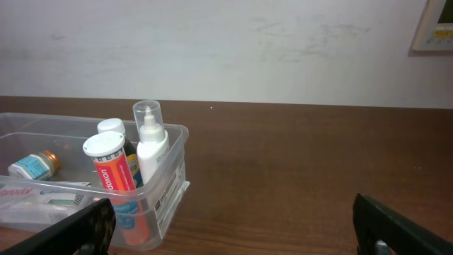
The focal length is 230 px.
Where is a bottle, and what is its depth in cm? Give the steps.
Pixel: (153, 146)
Endpoints: (139, 142), (167, 140)
Apparent span = sqrt((167 - 139)^2 + (142 - 140)^2) = 28 px
Real span ≈ 3.4 cm
Distance = focal length * real span / apparent span = 230 * 3.4 / 28 = 27.9 cm
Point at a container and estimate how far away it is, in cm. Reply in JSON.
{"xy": [33, 133], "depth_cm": 35.5}
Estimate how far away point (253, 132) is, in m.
0.493
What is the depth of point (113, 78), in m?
0.654
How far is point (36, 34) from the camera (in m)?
0.619
